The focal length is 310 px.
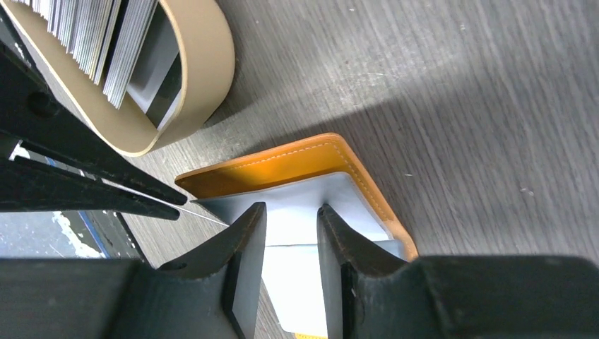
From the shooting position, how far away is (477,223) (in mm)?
141

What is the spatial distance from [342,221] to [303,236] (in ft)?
0.208

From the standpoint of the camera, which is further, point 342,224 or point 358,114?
point 358,114

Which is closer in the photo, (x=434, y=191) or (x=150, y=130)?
(x=434, y=191)

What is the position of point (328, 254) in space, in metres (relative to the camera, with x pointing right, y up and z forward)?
(0.011, -0.026, 0.098)

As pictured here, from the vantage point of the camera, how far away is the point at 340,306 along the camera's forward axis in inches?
2.89

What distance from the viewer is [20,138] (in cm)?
9.3

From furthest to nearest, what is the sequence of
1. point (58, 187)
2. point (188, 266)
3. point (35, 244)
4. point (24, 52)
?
point (35, 244)
point (24, 52)
point (58, 187)
point (188, 266)

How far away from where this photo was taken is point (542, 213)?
0.416 ft

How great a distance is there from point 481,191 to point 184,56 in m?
0.143

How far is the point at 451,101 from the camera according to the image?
0.420 ft

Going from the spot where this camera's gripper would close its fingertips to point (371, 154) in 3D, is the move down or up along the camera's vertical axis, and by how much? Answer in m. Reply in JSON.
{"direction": "up", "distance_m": 0.028}

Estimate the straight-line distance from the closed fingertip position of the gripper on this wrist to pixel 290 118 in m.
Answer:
0.051

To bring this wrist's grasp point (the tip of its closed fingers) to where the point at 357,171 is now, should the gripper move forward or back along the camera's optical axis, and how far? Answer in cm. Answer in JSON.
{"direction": "back", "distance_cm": 2.7}

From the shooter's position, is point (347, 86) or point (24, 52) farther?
point (24, 52)

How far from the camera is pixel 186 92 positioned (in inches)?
5.45

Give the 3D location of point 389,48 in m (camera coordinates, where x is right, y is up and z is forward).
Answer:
(0.041, 0.054, 0.132)

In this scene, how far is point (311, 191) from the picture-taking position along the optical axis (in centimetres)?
13.7

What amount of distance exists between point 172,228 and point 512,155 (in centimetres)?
24.5

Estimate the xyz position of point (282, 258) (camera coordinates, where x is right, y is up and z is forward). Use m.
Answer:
(-0.008, -0.053, 0.191)

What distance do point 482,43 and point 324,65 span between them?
0.066 m

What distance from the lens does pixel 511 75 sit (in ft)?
0.378

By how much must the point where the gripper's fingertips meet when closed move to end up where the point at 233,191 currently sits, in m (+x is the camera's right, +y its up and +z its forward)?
(-0.028, 0.009, 0.004)

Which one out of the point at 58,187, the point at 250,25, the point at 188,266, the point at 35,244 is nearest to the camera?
the point at 188,266

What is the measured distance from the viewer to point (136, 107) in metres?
0.202
